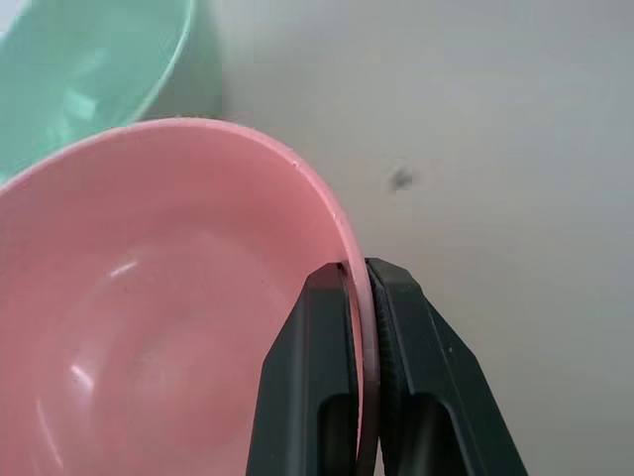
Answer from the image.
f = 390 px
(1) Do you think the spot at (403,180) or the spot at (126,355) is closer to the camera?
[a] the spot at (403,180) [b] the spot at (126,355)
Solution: b
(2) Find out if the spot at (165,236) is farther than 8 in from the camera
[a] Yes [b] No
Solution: b
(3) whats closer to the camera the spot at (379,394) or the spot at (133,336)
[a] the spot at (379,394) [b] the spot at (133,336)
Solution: a
